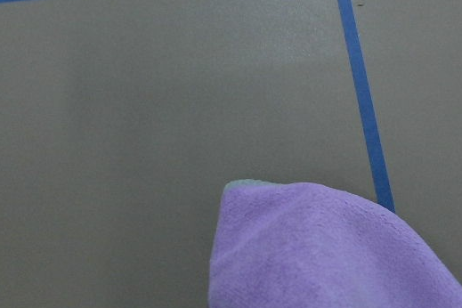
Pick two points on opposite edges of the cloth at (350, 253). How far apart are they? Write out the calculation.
Real span ~ 12.3 cm
Edge pixels: (211, 253), (434, 253)
Span in the image = 434 - 211 = 223 px
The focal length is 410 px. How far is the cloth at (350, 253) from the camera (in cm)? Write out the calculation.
Depth = focal length * real span / span in the image = 410 * 12.3 / 223 = 22.6 cm
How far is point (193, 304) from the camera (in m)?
0.24
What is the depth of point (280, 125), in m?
0.28
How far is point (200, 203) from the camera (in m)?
0.26
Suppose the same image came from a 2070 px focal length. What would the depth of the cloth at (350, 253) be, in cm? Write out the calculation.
Depth = focal length * real span / span in the image = 2070 * 12.3 / 223 = 114.2 cm
